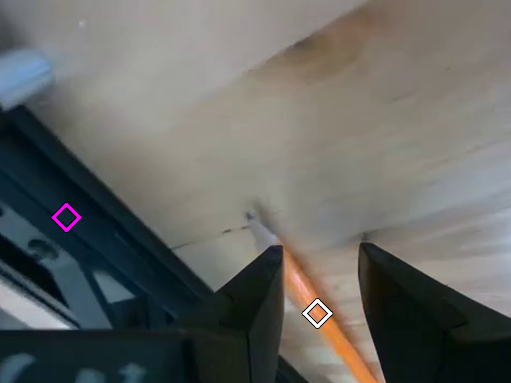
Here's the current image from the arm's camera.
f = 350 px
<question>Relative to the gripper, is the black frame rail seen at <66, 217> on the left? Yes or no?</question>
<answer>Yes</answer>
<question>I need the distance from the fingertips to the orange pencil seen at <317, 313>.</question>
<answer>35 millimetres</answer>
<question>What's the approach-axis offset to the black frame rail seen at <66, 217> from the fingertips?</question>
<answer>11 millimetres</answer>
